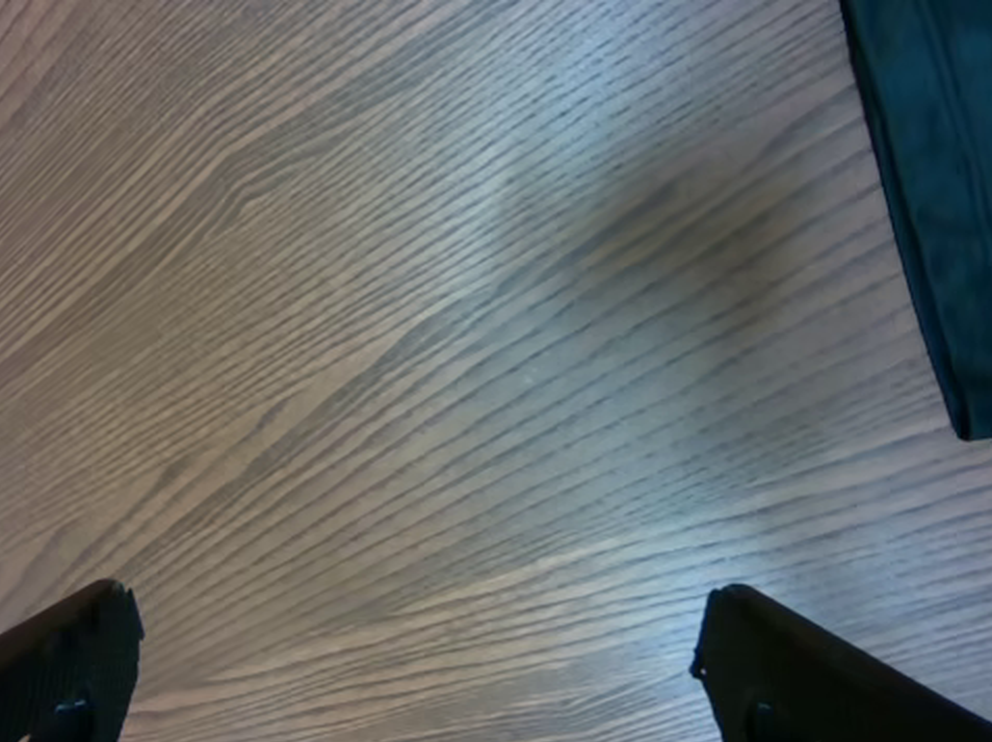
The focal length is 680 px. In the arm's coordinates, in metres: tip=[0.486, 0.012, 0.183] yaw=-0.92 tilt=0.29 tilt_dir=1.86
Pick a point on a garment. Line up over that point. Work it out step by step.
Garment: pixel (972, 65)
Where the gripper would land: (551, 313)
Error right in the picture ≈ 0.119 m
Error up in the picture ≈ 0.087 m
Picture right, in the arm's axes = (cos(yaw), sin(yaw)) = (cos(-0.92), sin(-0.92)) = (0.606, -0.796)
Picture up, in the arm's axes = (-sin(yaw), cos(yaw)) = (0.796, 0.606)
Move = error right · picture right + error up · picture up = 0.119 · (0.606, -0.796) + 0.087 · (0.796, 0.606) = (0.141, -0.042) m
Goal = tip + move = (0.486, 0.012) + (0.141, -0.042) = (0.627, -0.030) m
Distance to move = √(0.141² + (-0.042)²) = 0.147 m
Lined up to begin with (within 0.02 m)? 0.147 ≥ 0.02, so no
